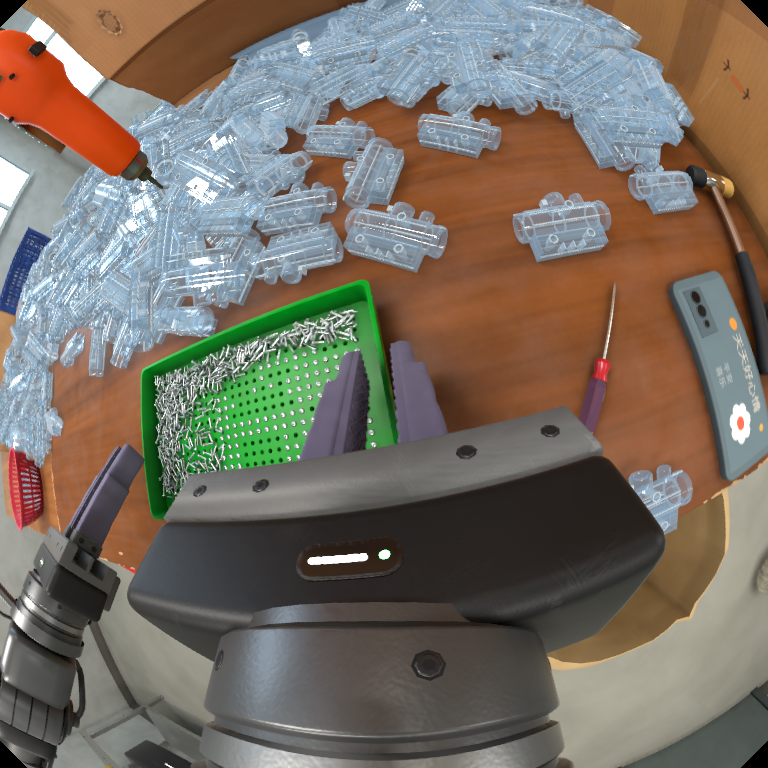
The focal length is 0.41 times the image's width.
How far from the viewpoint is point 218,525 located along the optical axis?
6.0cm

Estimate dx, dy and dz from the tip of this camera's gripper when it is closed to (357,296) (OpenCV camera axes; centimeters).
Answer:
(-1.7, -5.2, 3.6)

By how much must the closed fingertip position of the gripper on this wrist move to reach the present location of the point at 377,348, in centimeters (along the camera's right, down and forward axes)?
(-0.2, -1.1, 1.2)

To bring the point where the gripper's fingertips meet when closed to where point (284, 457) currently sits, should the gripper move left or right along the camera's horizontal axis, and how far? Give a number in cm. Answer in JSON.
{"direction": "left", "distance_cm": 7.2}

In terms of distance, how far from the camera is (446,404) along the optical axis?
0.692 ft

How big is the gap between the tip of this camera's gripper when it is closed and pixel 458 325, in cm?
7.1

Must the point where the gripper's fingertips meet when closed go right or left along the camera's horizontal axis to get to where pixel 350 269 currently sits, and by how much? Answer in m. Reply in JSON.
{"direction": "left", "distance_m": 0.025}

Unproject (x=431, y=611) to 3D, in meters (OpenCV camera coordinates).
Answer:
(0.007, 0.031, 0.035)

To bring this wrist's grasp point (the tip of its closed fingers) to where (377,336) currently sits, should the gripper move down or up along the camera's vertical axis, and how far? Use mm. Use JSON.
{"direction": "up", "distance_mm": 19}

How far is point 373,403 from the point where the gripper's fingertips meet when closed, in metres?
0.037

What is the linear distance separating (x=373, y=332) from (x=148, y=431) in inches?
9.91

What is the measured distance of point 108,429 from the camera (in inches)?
12.42

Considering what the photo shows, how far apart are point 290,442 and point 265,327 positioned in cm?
9.3

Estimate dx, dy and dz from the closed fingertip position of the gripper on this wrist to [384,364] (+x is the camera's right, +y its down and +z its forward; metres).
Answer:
(0.003, -0.001, 0.010)

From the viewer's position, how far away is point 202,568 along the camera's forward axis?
4.9 cm

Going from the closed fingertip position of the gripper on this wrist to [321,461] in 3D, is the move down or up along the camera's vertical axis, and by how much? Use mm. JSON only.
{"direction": "down", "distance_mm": 31}

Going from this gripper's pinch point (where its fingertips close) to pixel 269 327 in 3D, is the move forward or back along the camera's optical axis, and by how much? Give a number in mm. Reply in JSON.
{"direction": "forward", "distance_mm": 54}

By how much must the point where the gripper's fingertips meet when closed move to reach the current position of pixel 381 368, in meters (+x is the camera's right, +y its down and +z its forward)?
(0.001, 0.002, 0.010)

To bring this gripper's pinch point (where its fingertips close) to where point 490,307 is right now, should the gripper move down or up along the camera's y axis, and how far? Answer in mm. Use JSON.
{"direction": "up", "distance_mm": 44}

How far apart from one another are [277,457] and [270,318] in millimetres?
106
